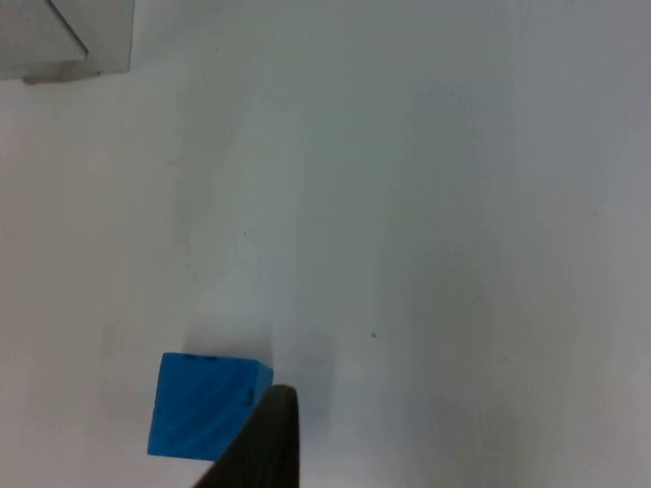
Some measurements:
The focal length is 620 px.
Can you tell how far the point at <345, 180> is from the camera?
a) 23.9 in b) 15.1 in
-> b
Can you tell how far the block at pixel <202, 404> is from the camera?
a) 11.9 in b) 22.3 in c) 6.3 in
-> a
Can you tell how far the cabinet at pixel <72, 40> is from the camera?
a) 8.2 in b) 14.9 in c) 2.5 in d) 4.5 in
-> b
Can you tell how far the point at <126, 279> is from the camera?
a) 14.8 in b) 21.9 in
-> a
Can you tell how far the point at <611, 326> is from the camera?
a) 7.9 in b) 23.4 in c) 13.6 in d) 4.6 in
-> c
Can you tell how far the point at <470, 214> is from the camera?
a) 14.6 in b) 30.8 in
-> a
